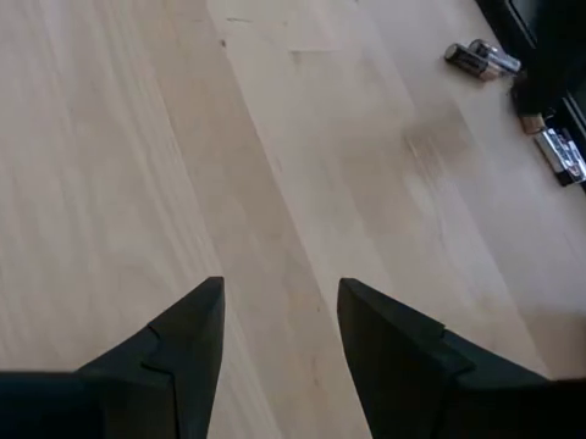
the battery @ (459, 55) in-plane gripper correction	6.5 inches to the right, 2.8 inches up
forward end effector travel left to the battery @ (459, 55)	10.2 inches
